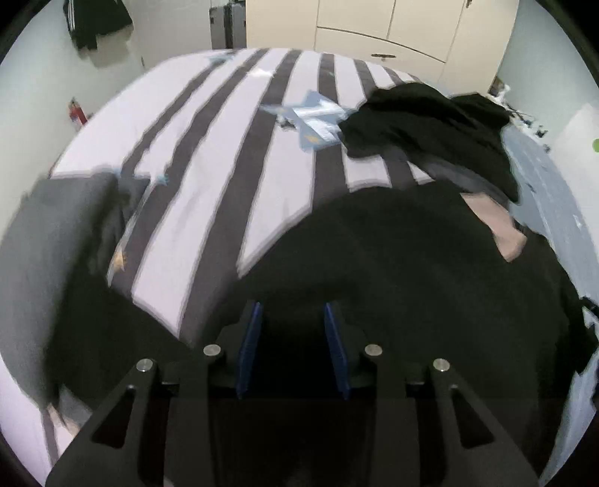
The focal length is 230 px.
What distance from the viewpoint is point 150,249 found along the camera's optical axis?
205 millimetres

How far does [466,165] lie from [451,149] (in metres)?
0.033

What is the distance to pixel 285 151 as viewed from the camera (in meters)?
0.286

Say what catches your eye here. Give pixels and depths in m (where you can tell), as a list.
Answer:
- cream wardrobe [393, 29]
- striped bed [224, 157]: 0.274 m

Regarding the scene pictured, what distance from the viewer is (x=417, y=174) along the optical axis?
283 millimetres

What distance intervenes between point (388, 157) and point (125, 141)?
0.440 metres

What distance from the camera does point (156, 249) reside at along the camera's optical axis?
8.09 inches

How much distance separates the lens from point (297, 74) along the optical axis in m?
0.424

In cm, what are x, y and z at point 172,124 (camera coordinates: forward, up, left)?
(31.5, 20.2, 20.8)

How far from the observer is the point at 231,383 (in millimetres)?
60

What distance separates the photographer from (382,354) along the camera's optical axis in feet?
0.235

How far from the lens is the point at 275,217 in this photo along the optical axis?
23.5 centimetres

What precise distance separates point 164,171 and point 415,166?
0.353 metres

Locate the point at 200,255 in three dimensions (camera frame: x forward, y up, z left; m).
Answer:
(0.208, -0.011, 0.090)

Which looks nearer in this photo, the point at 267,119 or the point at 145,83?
the point at 267,119

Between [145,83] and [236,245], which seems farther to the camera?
[145,83]

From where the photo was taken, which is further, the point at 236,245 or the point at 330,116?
the point at 330,116

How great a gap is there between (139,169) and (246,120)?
7.11 inches
